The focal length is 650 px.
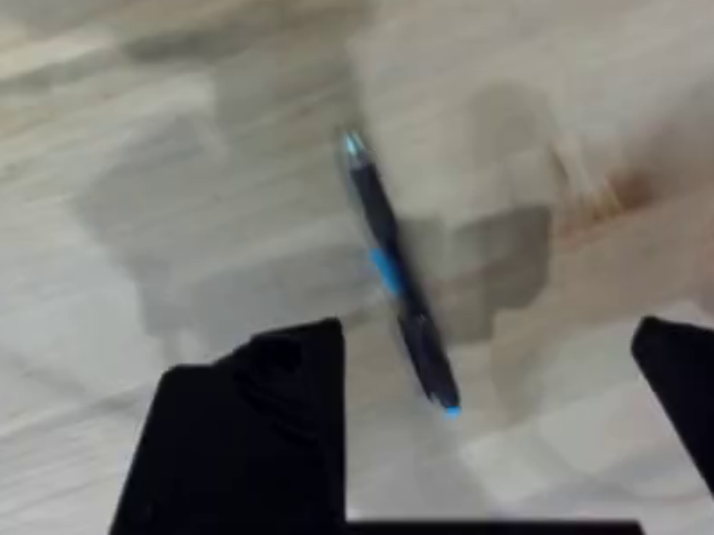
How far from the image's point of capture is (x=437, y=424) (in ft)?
1.095

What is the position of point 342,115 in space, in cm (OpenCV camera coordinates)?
(-0.6, -6.5, 28.4)

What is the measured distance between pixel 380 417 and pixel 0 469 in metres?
0.177

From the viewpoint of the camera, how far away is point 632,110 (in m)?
0.314

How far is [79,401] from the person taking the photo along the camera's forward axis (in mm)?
288

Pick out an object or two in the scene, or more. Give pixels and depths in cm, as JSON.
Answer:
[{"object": "black pen", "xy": [398, 294], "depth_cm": 30.8}]

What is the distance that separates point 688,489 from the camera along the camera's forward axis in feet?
1.258

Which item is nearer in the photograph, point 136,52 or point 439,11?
point 136,52

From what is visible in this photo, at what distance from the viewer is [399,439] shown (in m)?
0.331

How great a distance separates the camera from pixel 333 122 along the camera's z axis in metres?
0.284

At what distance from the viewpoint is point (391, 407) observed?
0.325m

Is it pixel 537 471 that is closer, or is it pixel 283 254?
pixel 283 254

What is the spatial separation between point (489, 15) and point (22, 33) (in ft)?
0.622

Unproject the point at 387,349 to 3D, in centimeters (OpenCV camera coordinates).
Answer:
(1.5, 4.0, 31.7)

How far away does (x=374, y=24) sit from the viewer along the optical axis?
0.910 ft

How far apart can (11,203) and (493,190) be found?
209 millimetres

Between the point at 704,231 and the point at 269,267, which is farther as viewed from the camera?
the point at 704,231

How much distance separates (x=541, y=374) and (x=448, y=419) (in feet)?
0.178
